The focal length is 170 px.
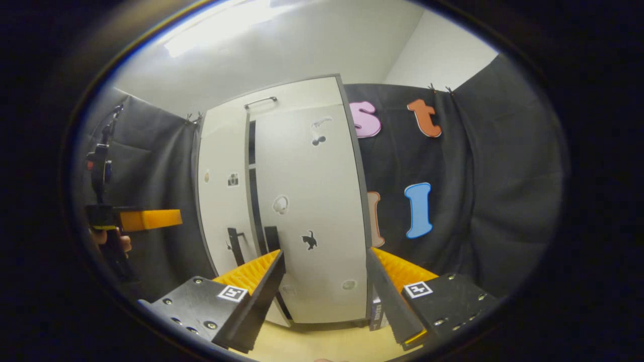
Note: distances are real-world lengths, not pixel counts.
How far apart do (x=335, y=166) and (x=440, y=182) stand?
655mm

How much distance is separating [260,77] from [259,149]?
181.1cm

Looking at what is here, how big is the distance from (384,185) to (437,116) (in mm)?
598

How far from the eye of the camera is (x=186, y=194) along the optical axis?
0.627 meters

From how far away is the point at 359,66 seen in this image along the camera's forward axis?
1.664 m

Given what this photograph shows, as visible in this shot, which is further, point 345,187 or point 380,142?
point 380,142

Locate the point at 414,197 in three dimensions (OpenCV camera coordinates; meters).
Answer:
(0.456, 0.075, 0.709)

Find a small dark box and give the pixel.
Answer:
(375, 309)

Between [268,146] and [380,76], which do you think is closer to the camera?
[268,146]

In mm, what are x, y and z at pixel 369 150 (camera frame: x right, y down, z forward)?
(225, -191, 746)

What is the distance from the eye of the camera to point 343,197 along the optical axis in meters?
0.390

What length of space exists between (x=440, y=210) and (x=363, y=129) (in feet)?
2.098

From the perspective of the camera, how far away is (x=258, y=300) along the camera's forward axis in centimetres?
7.0

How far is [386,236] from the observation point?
731 millimetres

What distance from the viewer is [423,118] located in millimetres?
703

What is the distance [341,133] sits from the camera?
40.5 centimetres

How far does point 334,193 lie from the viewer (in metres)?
0.393
